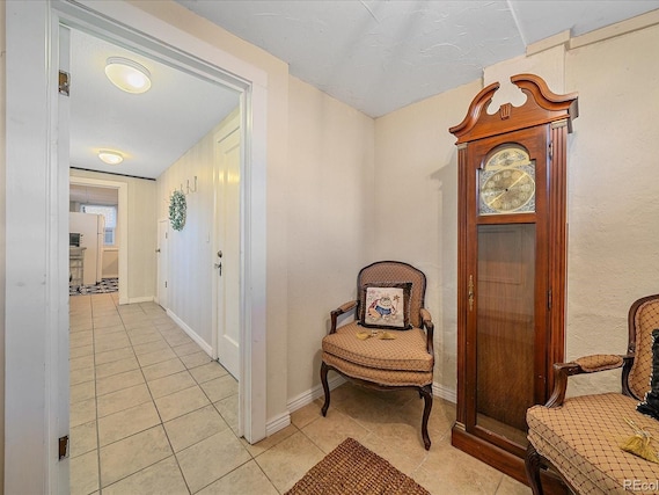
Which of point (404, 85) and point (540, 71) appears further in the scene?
point (404, 85)

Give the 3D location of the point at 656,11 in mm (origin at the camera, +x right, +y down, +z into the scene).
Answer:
(1622, -1174, 1251)

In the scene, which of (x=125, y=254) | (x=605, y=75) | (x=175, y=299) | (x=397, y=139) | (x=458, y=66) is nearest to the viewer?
(x=605, y=75)

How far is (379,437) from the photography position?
61.9 inches

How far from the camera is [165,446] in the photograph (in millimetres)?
1491

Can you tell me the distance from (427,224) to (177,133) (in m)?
2.93

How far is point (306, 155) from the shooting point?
1.89m

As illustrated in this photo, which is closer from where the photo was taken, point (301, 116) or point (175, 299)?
point (301, 116)

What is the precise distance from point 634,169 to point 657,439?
48.8 inches

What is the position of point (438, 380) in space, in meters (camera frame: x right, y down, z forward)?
(0.88, 1.08, 2.04)

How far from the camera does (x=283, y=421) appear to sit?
166cm

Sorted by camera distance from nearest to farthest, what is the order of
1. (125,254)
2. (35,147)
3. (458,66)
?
(35,147) → (458,66) → (125,254)

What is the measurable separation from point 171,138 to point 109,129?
602mm

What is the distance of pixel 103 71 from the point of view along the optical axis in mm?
1830

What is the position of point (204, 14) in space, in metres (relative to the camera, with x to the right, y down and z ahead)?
(-0.65, -1.20, 1.28)

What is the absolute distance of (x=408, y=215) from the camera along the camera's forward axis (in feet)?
7.20

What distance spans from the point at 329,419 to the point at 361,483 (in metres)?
0.52

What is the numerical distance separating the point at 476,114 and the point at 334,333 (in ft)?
5.51

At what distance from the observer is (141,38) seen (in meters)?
1.14

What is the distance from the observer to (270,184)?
1.59 m

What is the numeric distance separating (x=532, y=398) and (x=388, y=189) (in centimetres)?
174

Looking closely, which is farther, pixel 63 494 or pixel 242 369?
pixel 242 369

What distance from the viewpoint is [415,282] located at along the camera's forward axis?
208 cm
